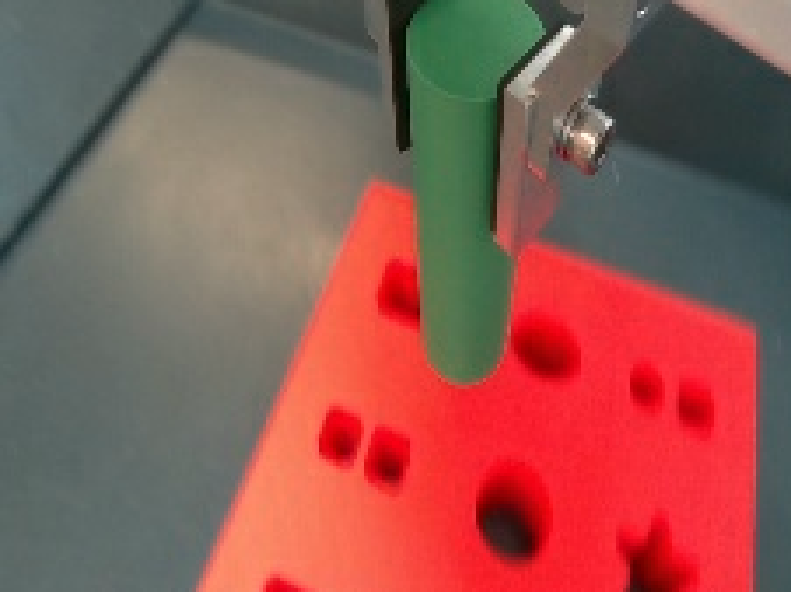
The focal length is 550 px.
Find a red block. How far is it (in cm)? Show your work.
Location: (565, 541)
Endpoints: (257, 457), (754, 457)
Size in pixels = 754 - 257 = 497 px
Real size ≈ 24.1 cm
Distance from the camera = focal length × real size / size in pixels = 550 × 24.1 / 497 = 26.7 cm
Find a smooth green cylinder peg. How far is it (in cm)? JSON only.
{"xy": [463, 43], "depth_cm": 12.1}
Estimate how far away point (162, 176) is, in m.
0.393
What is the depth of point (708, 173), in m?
0.406
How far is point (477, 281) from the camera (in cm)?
15.6
